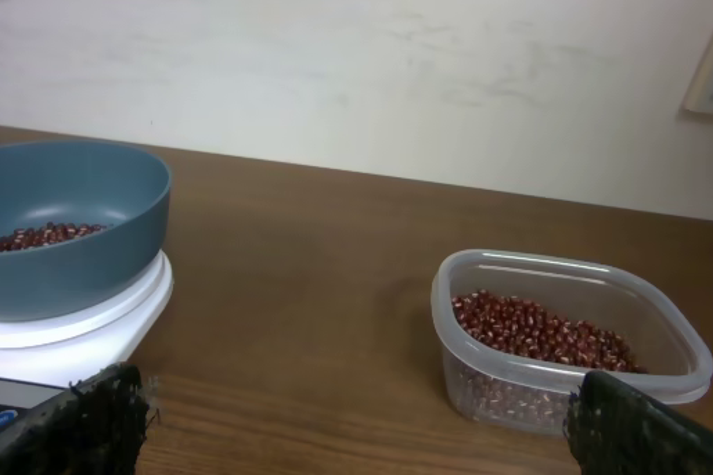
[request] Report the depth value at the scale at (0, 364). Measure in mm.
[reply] 267 mm
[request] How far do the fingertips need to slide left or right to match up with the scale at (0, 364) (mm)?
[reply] 219 mm to the left
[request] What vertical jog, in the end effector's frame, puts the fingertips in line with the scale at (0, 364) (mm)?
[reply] 116 mm down
